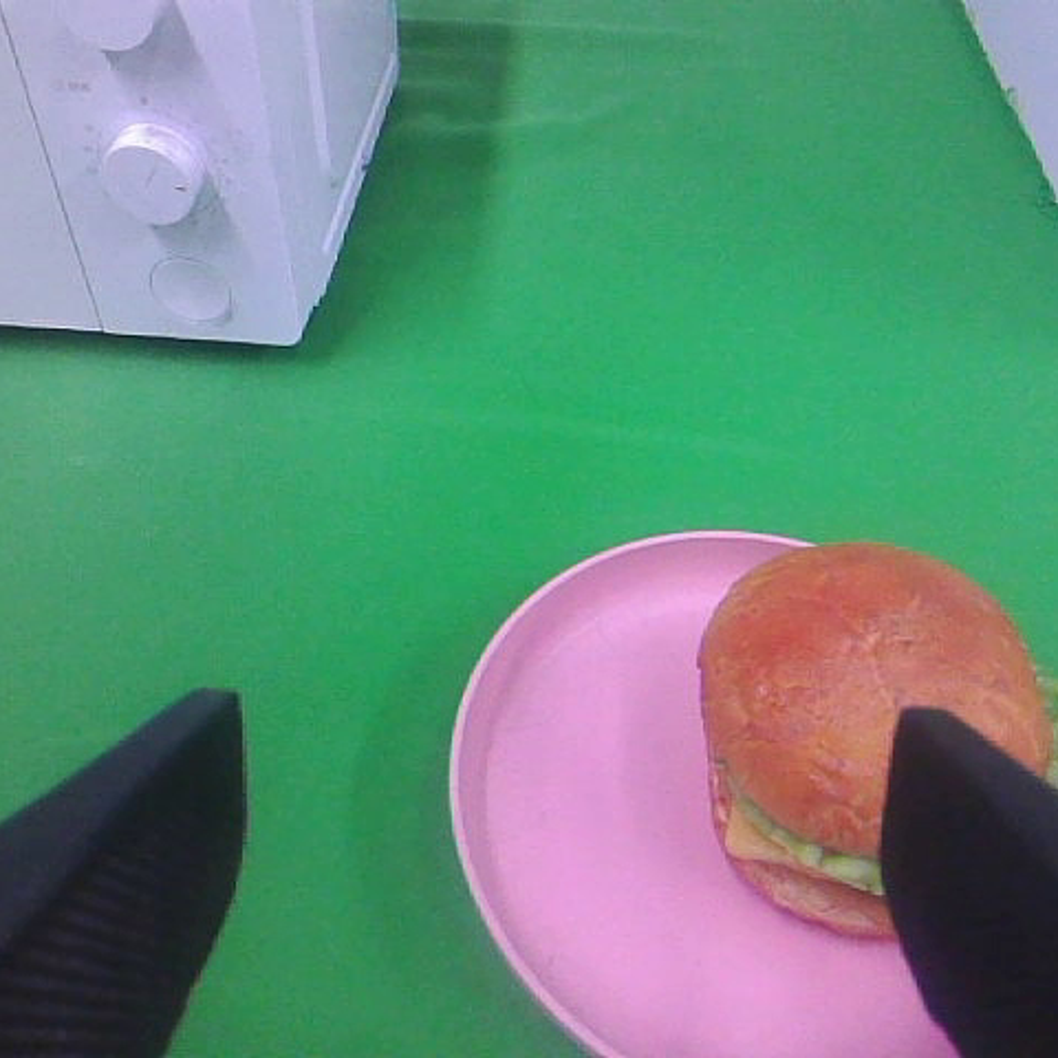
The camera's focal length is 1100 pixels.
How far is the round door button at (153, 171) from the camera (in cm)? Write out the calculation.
True span: about 3.9 cm
Edges: (132, 215), (174, 130)
Span in the image = sqrt((174 - 132)^2 + (215 - 130)^2) = 95 px
Depth = focal length * true span / span in the image = 1100 * 3.9 / 95 = 45.2 cm
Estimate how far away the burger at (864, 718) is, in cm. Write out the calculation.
True span: about 11.2 cm
Edges: (716, 833), (1004, 611)
Span in the image = sqrt((1004 - 716)^2 + (833 - 611)^2) = 364 px
Depth = focal length * true span / span in the image = 1100 * 11.2 / 364 = 33.8 cm
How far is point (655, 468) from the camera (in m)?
0.505
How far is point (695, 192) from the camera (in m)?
0.673
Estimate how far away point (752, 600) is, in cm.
34.5
